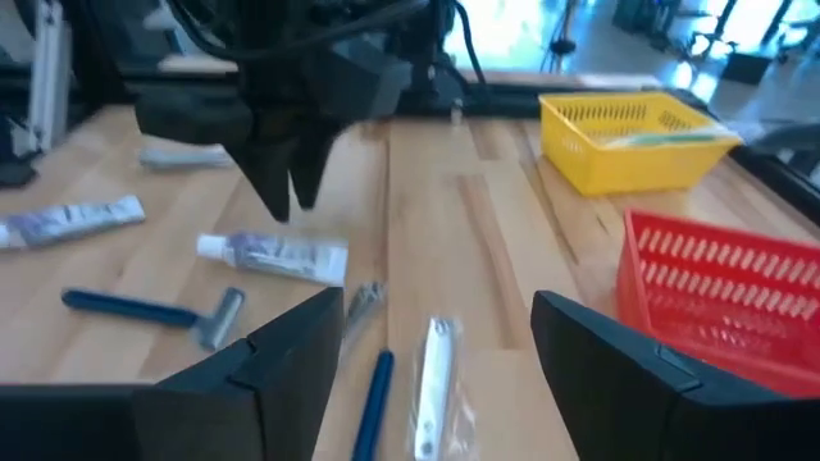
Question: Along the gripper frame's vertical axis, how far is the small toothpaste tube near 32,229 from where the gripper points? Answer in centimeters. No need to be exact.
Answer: down 4 centimeters

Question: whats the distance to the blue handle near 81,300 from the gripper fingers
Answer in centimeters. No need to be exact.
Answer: 26 centimeters

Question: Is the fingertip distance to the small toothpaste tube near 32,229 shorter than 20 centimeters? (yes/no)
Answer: no

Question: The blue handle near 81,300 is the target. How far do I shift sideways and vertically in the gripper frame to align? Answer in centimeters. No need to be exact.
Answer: left 21 centimeters, then down 7 centimeters

